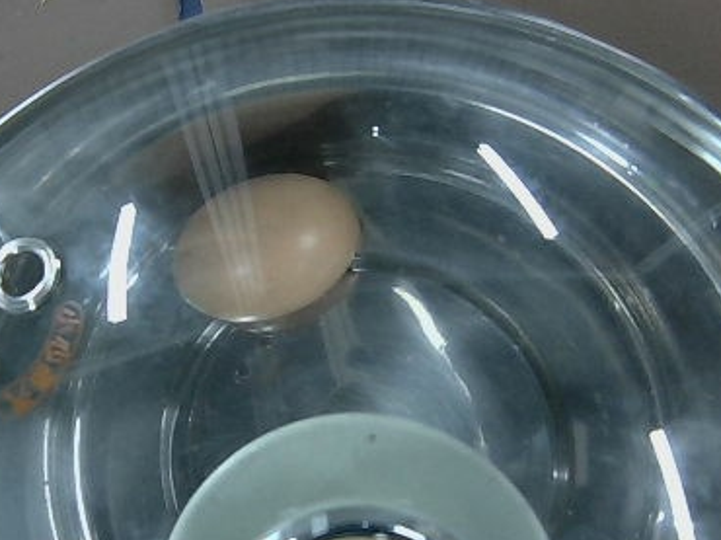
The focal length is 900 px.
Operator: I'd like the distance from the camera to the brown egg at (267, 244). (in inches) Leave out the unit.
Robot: 10.2
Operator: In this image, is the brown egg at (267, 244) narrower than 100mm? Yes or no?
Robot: yes
